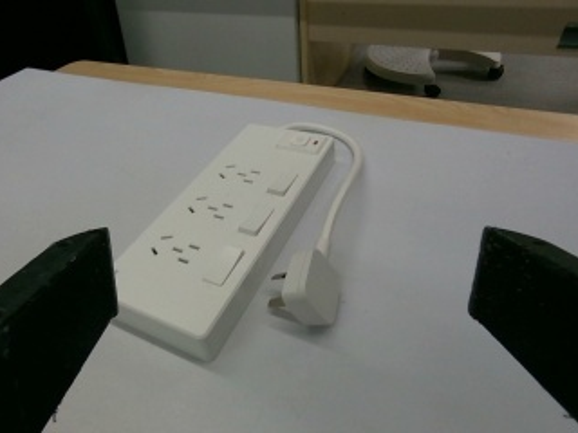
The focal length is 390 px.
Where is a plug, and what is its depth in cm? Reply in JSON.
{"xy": [307, 300], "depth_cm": 21.1}
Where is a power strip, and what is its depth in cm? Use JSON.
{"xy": [194, 266], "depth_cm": 24.3}
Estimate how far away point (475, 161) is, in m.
0.332
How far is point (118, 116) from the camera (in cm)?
46.9
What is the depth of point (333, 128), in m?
0.382
